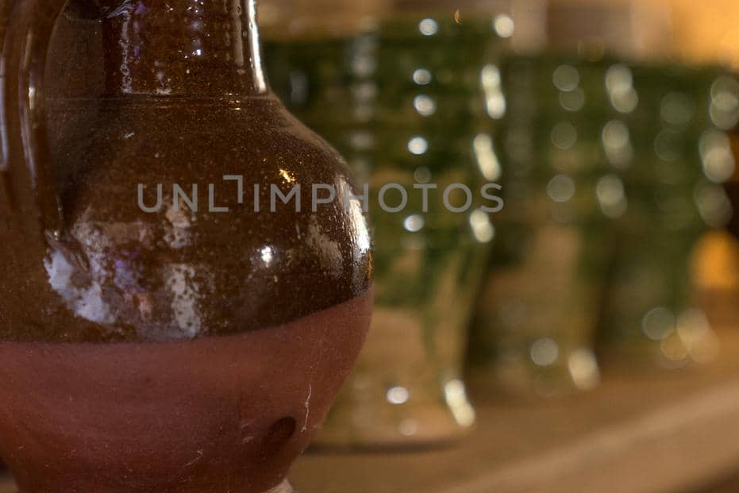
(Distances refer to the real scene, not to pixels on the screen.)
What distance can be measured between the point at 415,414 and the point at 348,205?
0.19 m

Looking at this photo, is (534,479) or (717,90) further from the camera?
(717,90)

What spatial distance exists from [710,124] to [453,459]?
0.39 metres

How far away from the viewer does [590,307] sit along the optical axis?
2.81 feet

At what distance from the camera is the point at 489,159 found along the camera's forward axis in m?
0.70

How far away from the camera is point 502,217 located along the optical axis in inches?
31.1

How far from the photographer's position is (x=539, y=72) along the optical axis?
797 millimetres

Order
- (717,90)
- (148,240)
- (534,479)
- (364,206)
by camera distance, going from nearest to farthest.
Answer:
(148,240) → (364,206) → (534,479) → (717,90)

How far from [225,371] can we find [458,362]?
27 cm

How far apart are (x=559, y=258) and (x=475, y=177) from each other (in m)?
0.15

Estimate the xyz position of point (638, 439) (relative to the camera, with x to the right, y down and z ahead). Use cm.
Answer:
(13, 10, 74)

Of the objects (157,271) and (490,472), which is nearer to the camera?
(157,271)

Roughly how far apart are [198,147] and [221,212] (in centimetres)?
2

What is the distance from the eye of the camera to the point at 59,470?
48 centimetres

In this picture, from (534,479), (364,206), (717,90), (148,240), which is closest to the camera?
(148,240)

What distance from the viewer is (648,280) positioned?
93 cm

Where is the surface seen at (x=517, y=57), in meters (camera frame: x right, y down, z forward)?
(0.08, -0.10, 0.79)

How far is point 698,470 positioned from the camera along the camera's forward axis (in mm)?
810

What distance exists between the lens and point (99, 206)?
447 millimetres

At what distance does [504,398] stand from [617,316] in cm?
15

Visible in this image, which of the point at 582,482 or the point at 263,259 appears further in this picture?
the point at 582,482

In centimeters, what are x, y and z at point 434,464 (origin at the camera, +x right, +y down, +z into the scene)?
(3, 9, 64)

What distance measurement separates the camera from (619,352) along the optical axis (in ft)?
3.01
